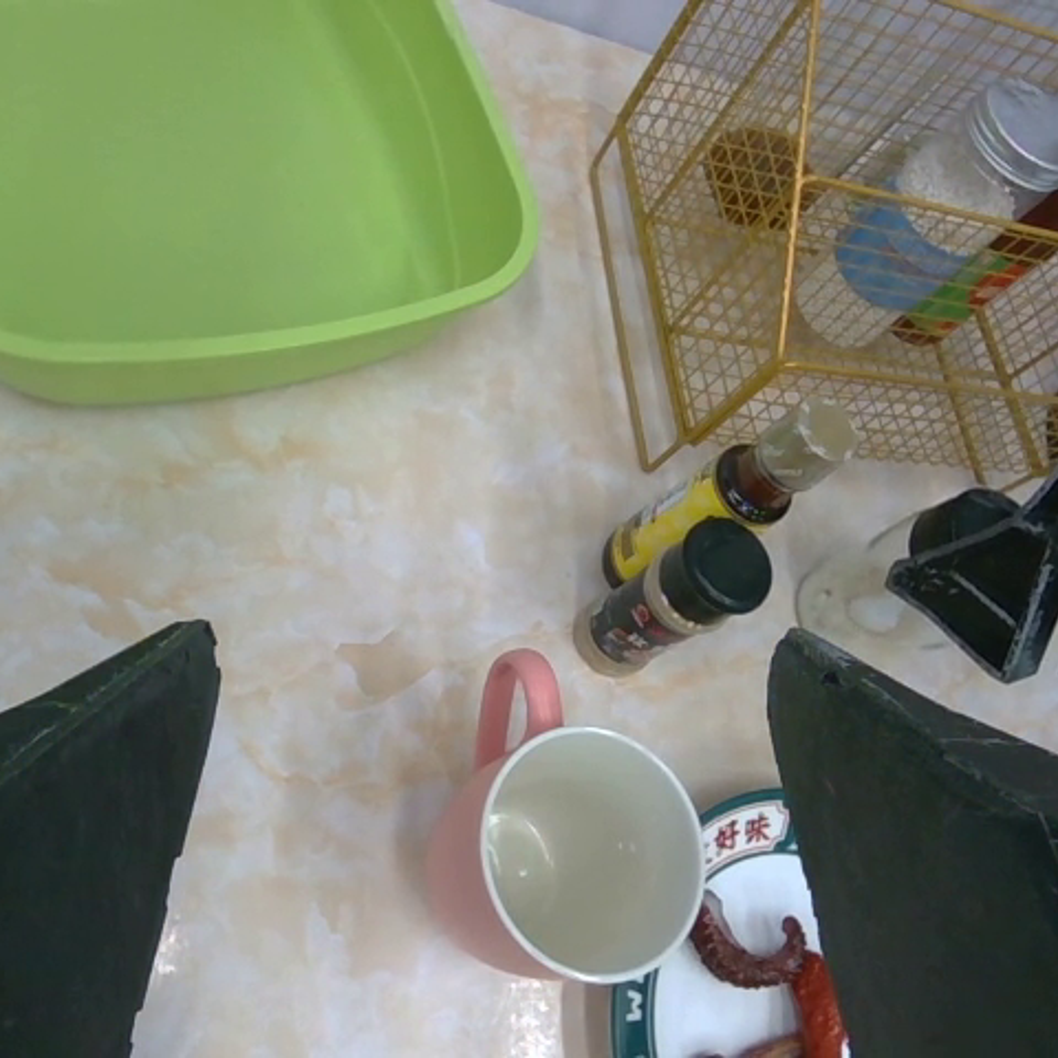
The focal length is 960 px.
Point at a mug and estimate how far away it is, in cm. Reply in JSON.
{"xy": [567, 836], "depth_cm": 38.4}
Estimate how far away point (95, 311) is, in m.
0.434
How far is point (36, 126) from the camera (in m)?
0.462
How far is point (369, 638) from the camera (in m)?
0.423
